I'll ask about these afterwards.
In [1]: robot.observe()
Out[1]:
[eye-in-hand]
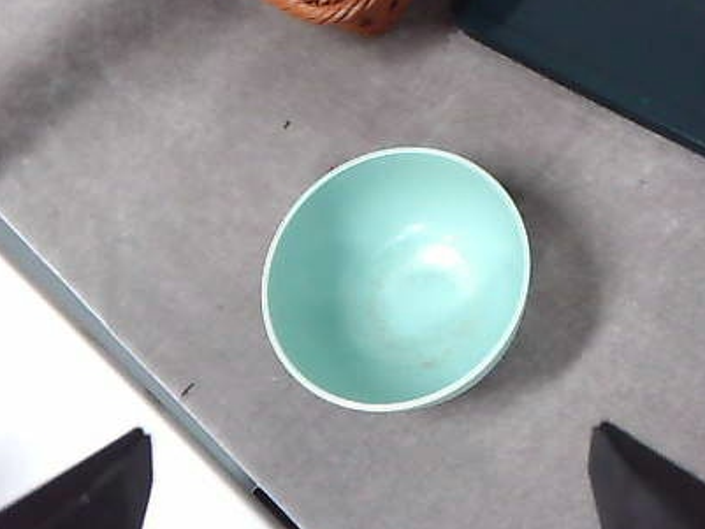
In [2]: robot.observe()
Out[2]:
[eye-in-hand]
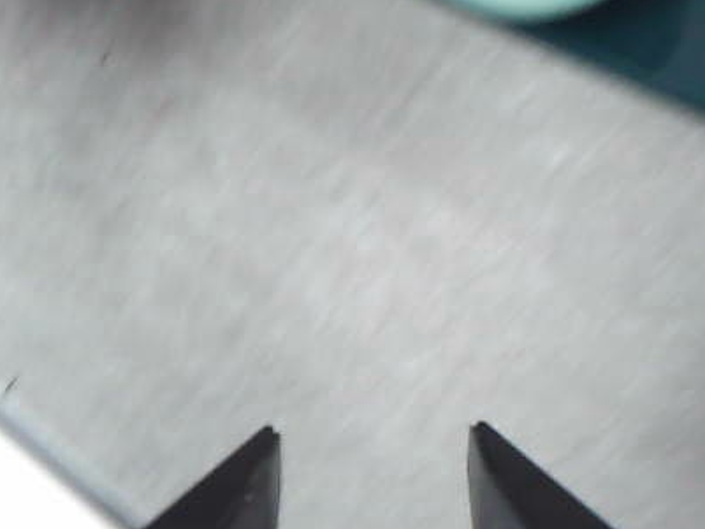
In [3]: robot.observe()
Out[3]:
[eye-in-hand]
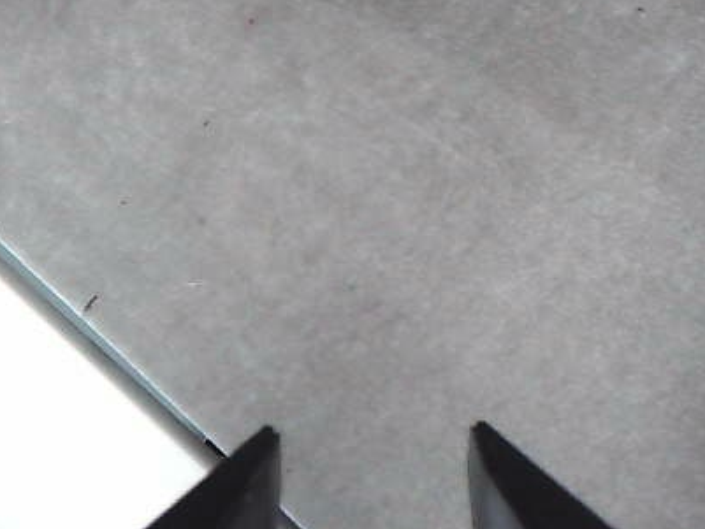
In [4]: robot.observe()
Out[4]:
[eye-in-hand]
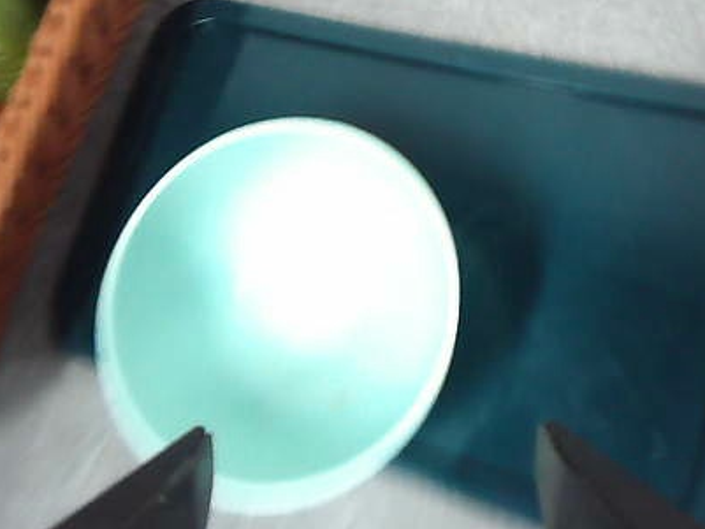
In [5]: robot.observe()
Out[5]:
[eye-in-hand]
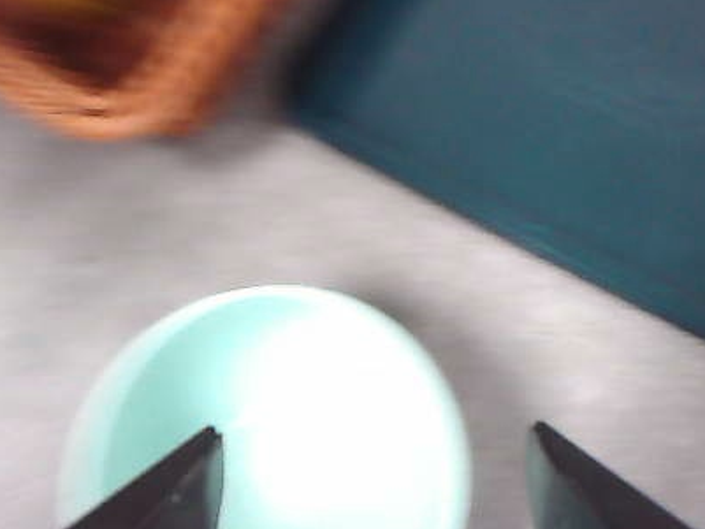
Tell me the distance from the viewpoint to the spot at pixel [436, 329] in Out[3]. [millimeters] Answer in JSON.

{"estimate_mm": 286}

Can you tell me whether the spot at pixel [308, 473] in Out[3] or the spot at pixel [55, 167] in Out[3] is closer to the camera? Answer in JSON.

{"estimate": "spot at pixel [308, 473] in Out[3]"}

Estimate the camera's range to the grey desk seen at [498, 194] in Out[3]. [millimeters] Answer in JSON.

{"estimate_mm": 290}

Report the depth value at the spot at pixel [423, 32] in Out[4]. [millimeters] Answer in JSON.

{"estimate_mm": 321}

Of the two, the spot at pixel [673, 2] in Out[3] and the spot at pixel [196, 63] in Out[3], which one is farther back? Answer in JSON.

{"estimate": "spot at pixel [196, 63] in Out[3]"}

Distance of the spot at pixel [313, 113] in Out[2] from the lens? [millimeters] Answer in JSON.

{"estimate_mm": 339}

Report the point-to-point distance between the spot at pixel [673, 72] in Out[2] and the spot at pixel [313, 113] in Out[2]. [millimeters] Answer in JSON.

{"estimate_mm": 144}

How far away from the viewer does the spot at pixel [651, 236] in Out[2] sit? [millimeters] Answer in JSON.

{"estimate_mm": 290}

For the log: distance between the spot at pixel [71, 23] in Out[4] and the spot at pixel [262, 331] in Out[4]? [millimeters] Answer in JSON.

{"estimate_mm": 135}

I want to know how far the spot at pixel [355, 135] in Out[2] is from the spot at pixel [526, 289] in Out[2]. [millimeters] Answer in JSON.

{"estimate_mm": 96}

